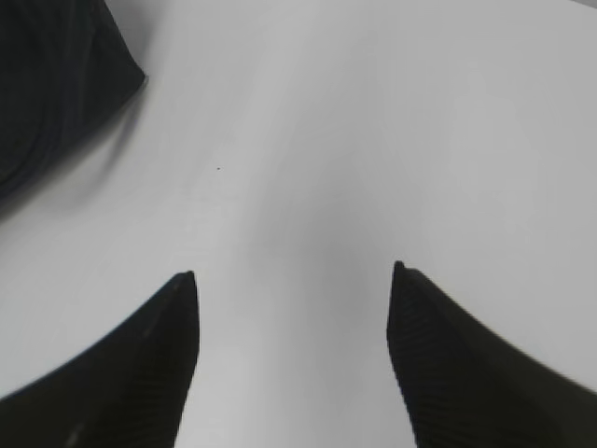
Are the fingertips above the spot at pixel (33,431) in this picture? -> yes
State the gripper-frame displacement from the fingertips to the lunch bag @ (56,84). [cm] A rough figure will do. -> left by 16 cm, up by 2 cm and forward by 22 cm
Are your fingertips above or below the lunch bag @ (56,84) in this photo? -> below
